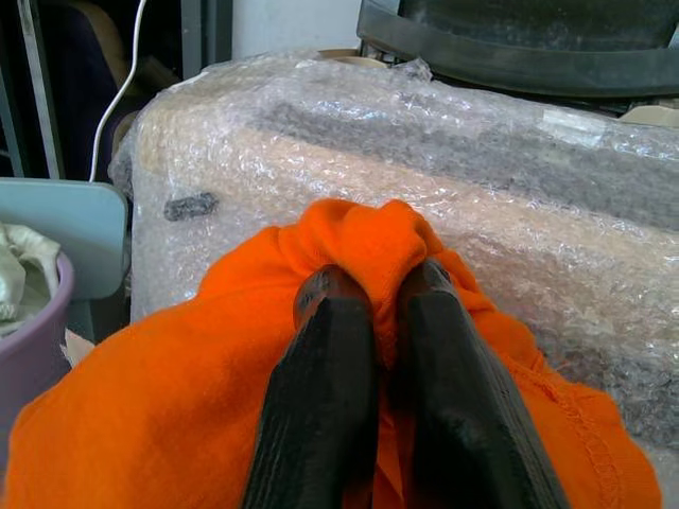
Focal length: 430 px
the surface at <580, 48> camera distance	0.502 meters
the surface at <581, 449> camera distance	0.094 meters
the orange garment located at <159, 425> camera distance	0.080 meters
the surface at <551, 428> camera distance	0.095 meters
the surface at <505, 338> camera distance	0.114 meters
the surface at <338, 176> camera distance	0.261 meters
